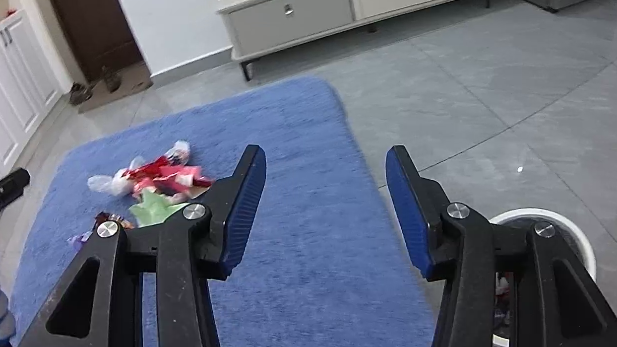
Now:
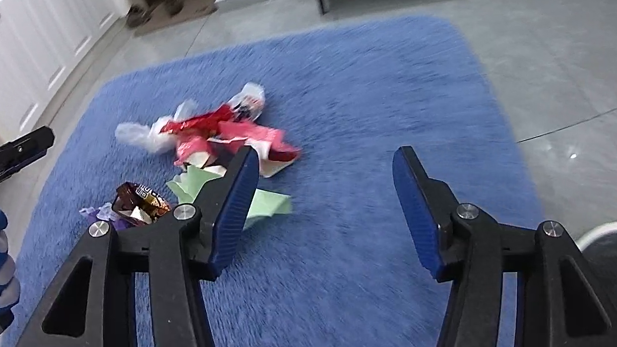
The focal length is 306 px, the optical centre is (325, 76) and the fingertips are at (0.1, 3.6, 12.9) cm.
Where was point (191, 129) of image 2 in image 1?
[142, 173]
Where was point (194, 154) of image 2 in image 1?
[145, 188]
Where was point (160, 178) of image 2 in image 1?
[125, 212]
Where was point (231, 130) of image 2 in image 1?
[168, 172]
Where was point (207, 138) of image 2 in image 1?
[153, 178]
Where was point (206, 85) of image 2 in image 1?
[149, 146]
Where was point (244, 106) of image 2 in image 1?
[176, 156]
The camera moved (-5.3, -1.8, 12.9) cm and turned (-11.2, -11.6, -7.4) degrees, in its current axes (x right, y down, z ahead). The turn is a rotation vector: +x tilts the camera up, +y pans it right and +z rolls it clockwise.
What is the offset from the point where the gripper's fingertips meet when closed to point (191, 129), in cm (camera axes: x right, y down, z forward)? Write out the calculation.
In image 1: (142, 173)
Lens distortion: too large to triangulate
Estimated depth ~ 25.2 cm
Right of the camera ~ -12.0 cm
Down from the camera ~ 4.8 cm
From the fingertips = (right, down, depth) - fingertips = (-12.0, 4.8, 25.2) - (0.1, 3.6, 12.9) = (-12.1, 1.2, 12.3) cm
Would closing now pinch that exact spot? no
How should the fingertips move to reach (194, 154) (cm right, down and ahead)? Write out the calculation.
In image 1: (145, 188)
Lens distortion: too large to triangulate
Estimated depth ~ 22.5 cm
Right of the camera ~ -10.6 cm
Down from the camera ~ 6.3 cm
From the fingertips = (right, down, depth) - fingertips = (-10.6, 6.3, 22.5) - (0.1, 3.6, 12.9) = (-10.7, 2.7, 9.6) cm
Would closing now pinch that exact spot? no
